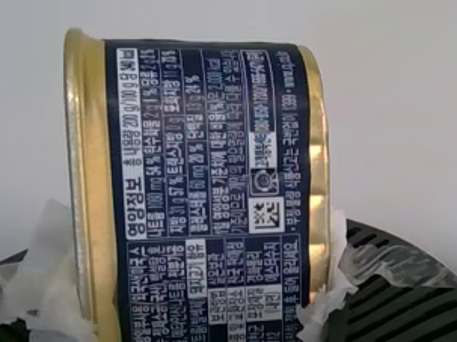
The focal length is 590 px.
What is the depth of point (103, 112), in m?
0.100
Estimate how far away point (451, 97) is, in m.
0.573
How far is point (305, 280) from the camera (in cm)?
11.0
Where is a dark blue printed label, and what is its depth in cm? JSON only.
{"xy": [207, 118], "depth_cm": 10.4}
